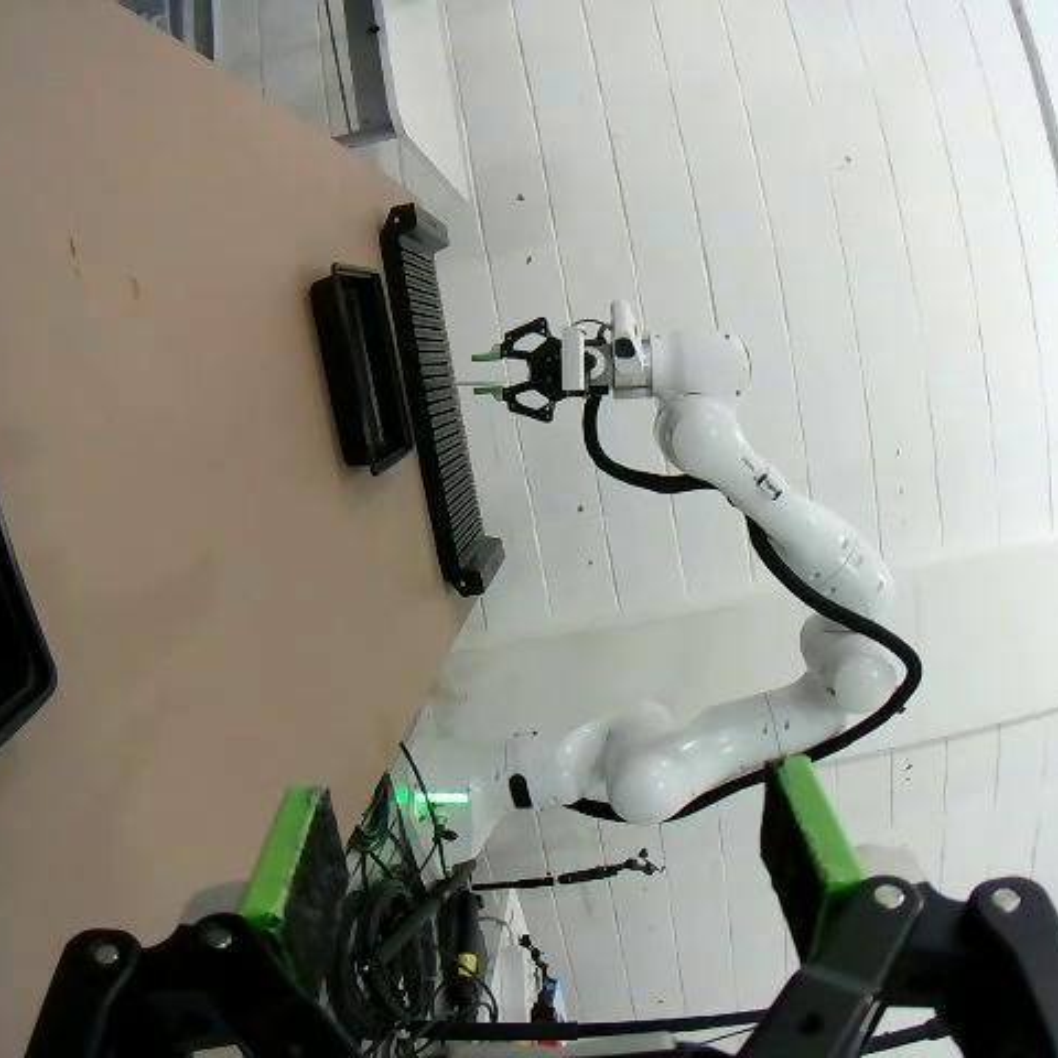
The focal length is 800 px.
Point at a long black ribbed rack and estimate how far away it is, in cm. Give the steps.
Pixel: (413, 232)
Edge pixels: (407, 207), (475, 593)
Size in the image = √((475 − 407)² + (593 − 207)²) = 392 px
True size ≈ 47.8 cm
Depth = focal length × true size / size in the image = 800 × 47.8 / 392 = 97.6 cm
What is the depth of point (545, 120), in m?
1.976
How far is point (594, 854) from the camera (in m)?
2.404
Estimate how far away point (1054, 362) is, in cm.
197.7
